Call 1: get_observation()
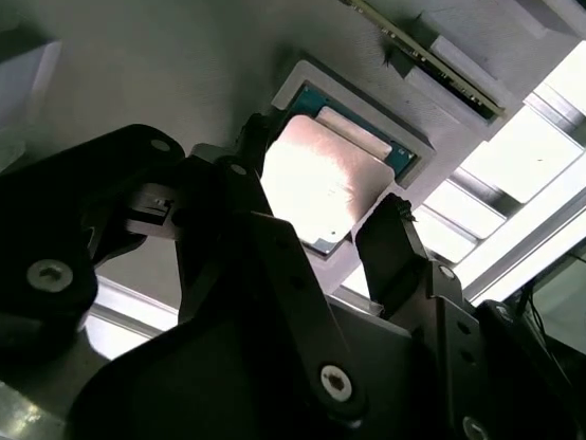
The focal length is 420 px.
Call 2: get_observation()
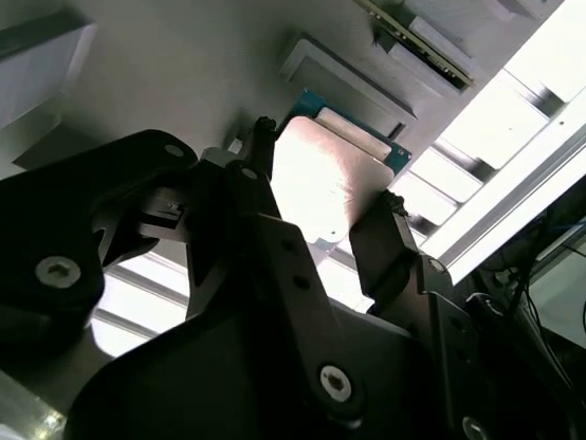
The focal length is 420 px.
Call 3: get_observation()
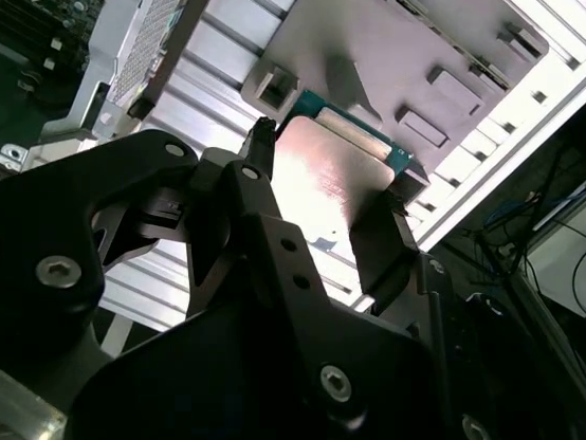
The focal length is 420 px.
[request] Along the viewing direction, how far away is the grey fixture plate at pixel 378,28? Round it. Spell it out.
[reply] Thirty-seven centimetres.
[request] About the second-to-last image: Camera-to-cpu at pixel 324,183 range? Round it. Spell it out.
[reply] Fourteen centimetres.
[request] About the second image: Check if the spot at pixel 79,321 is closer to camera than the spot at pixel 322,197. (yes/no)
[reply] Yes.
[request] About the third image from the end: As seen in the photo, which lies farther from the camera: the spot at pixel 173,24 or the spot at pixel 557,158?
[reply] The spot at pixel 557,158.
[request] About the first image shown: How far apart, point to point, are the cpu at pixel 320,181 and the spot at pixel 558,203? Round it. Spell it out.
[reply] Eleven centimetres.
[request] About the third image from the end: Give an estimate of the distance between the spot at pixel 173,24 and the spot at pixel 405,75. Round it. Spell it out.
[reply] Eight centimetres.
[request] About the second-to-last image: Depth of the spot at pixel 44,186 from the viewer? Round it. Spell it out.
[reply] Eight centimetres.
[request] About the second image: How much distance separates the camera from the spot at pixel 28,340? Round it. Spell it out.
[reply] Six centimetres.
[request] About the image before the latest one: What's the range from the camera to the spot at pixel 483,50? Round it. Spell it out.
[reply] Sixteen centimetres.
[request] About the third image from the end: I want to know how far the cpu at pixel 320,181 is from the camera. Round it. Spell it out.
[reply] Fifteen centimetres.
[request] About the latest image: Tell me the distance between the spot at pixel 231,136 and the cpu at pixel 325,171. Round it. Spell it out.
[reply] Thirty-two centimetres.
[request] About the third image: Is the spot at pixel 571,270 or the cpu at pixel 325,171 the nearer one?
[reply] The cpu at pixel 325,171.
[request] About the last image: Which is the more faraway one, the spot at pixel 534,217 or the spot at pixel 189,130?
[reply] The spot at pixel 534,217.
